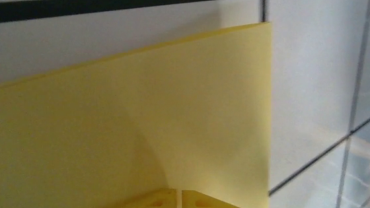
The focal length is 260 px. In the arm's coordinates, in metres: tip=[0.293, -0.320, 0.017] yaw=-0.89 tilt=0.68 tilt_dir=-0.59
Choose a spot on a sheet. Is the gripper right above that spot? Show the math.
Sheet: pixel (130, 126)
Spot straight below the gripper: (172, 197)
Error right in the picture ≈ -0.017 m
Error up in the picture ≈ 0.032 m
Picture right, in the arm's axes = (cos(yaw), sin(yaw)) = (cos(-0.89), sin(-0.89)) = (0.629, -0.777)
Picture up, in the arm's axes = (-sin(yaw), cos(yaw)) = (0.777, 0.629)
Move = error right × picture right + error up × picture up = -0.017 × (0.629, -0.777) + 0.032 × (0.777, 0.629) = (0.014, 0.033) m
Target = tip + move = (0.293, -0.320) + (0.014, 0.033) = (0.307, -0.287) m
Length of the move = √(0.014² + 0.033²) = 0.036 m
Lined up (within 0.02 m)? 0.036 ≥ 0.02, so no
